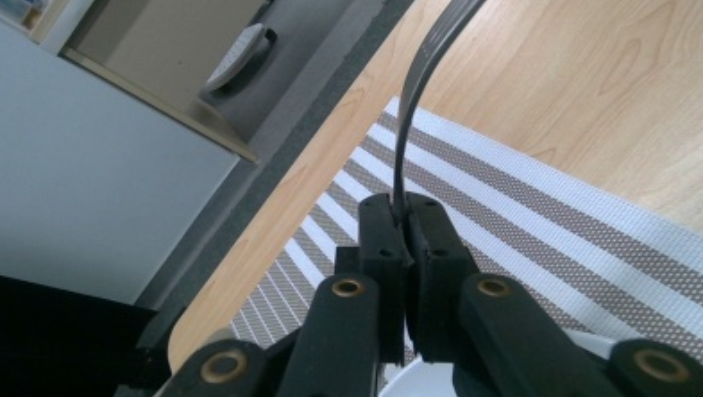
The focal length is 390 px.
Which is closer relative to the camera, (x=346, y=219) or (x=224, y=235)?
(x=346, y=219)

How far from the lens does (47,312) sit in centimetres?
105.6

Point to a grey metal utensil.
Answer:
(423, 81)

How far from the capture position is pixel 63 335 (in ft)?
3.600

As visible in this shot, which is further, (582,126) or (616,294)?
(582,126)

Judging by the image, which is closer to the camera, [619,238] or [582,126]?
[619,238]

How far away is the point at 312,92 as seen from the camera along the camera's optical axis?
4.780 ft

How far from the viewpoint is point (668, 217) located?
169 mm

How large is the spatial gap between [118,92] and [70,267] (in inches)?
24.15

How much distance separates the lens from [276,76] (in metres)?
1.659

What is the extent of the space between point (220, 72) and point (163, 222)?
75.5 centimetres

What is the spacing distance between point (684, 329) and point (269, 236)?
272 mm

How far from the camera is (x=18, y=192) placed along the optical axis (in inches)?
43.41

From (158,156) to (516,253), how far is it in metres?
1.302

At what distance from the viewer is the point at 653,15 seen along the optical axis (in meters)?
0.208

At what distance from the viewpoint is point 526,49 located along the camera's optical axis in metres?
0.249

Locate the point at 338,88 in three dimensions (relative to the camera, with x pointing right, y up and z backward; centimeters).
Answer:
(-4.3, 38.5, -136.4)

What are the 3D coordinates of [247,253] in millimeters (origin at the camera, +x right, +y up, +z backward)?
(-91, -48, -340)
